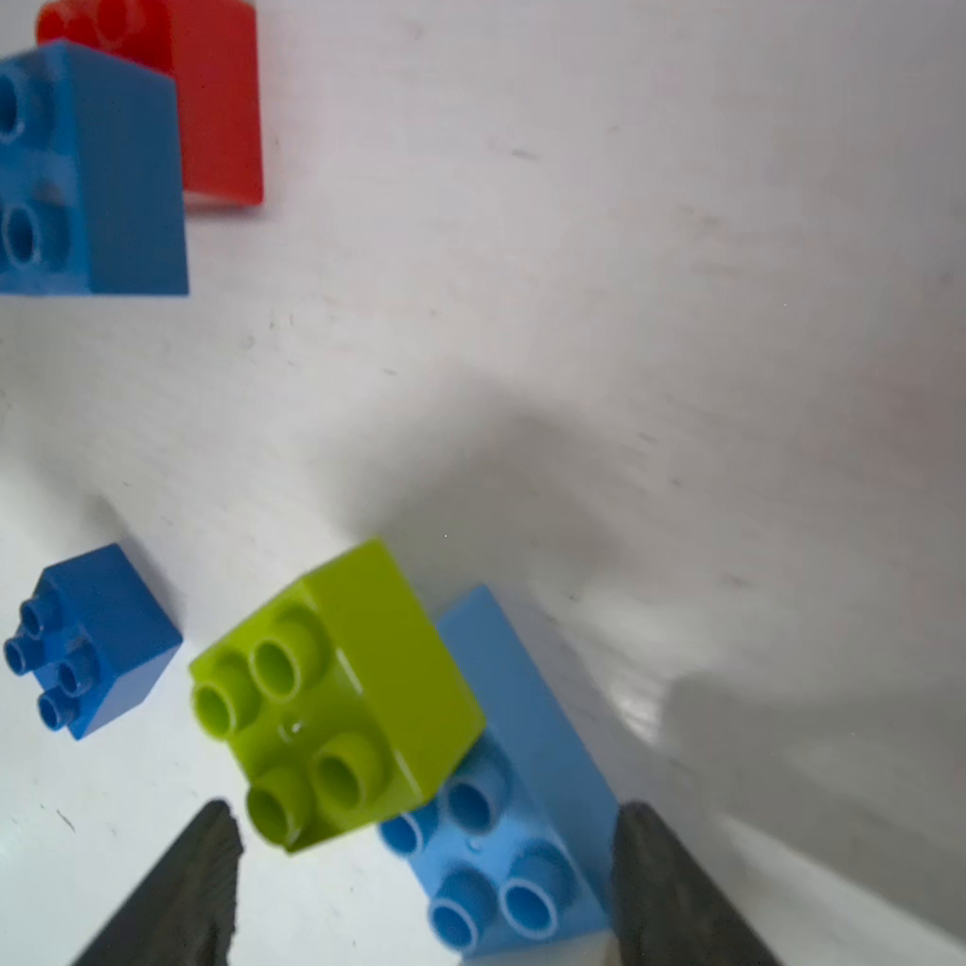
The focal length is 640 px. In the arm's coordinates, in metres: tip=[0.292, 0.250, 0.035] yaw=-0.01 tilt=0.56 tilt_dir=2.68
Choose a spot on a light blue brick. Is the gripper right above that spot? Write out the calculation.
Light blue brick: pixel (506, 846)
Going straight down, the gripper lands at: (425, 822)
Gap right in the image ≈ 0.012 m
Gap up in the image ≈ -0.002 m
Image right, in the arm's axes = (cos(yaw), sin(yaw)) = (cos(-0.01), sin(-0.01)) = (1.000, -0.010)
Image up, in the arm's axes = (-sin(yaw), cos(yaw)) = (0.010, 1.000)
Move = gap right * image right + gap up * image up = 0.012 * (1.000, -0.010) + (-0.002) * (0.010, 1.000) = (0.012, -0.002) m
New position = tip + move = (0.292, 0.250) + (0.012, -0.002) = (0.304, 0.248) m
Distance to move = sqrt(0.012^2 + (-0.002)^2) = 0.012 m
Lined up (within 0.02 m)? 0.012 < 0.02, so yes
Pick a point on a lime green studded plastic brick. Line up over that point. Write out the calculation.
Lime green studded plastic brick: pixel (336, 700)
Going straight down, the gripper lands at: (425, 822)
Gap right in the image ≈ -0.007 m
Gap up in the image ≈ 0.024 m
Image right, in the arm's axes = (cos(yaw), sin(yaw)) = (cos(-0.01), sin(-0.01)) = (1.000, -0.010)
Image up, in the arm's axes = (-sin(yaw), cos(yaw)) = (0.010, 1.000)
Move = gap right * image right + gap up * image up = -0.007 * (1.000, -0.010) + 0.024 * (0.010, 1.000) = (-0.007, 0.024) m
New position = tip + move = (0.292, 0.250) + (-0.007, 0.024) = (0.285, 0.274) m
Distance to move = sqrt((-0.007)^2 + 0.024^2) = 0.025 m
Lined up to begin with (within 0.02 m)? 0.025 >= 0.02, so no
